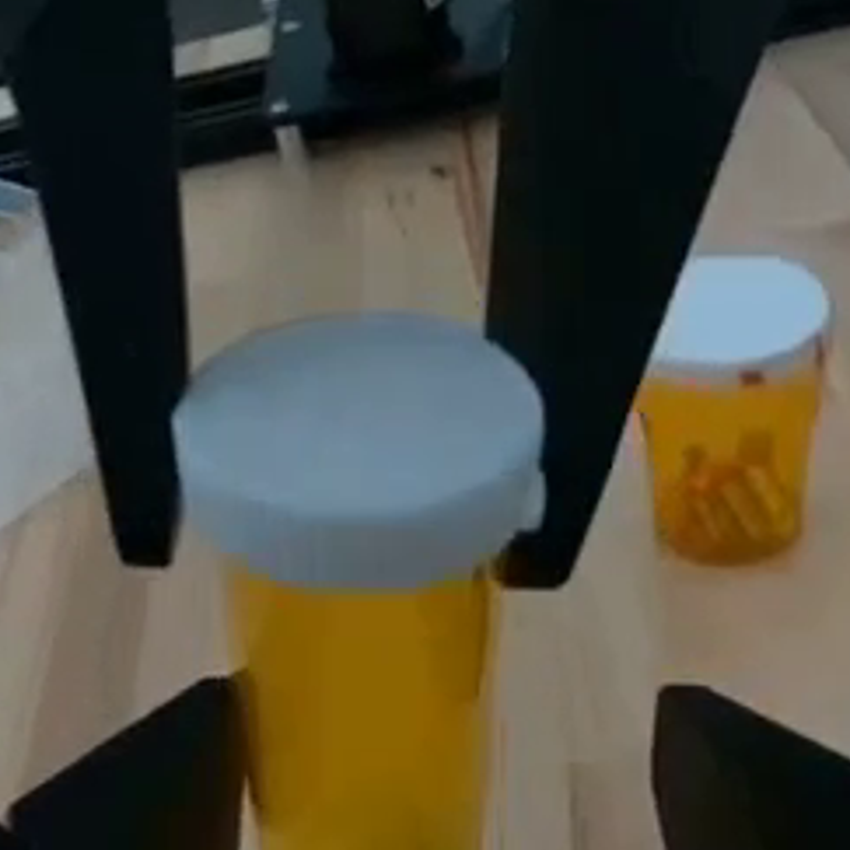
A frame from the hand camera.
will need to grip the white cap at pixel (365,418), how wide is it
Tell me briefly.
The width of the white cap at pixel (365,418) is 2.6cm.

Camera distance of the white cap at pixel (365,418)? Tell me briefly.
The white cap at pixel (365,418) has a depth from the camera of 8.2cm.

